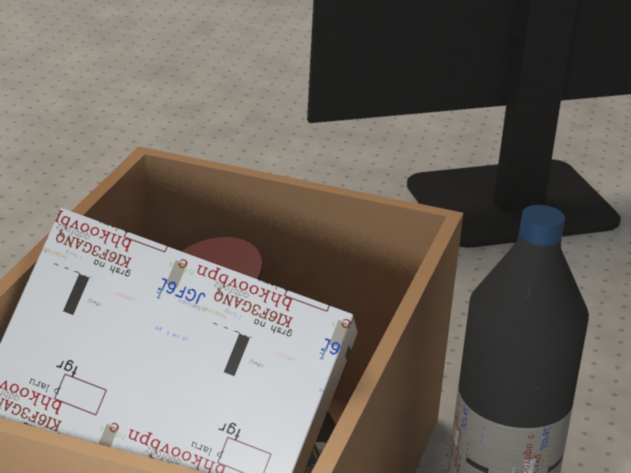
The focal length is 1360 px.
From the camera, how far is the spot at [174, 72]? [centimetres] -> 190.1
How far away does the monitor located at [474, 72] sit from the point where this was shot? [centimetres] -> 150.5
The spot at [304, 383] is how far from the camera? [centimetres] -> 90.6
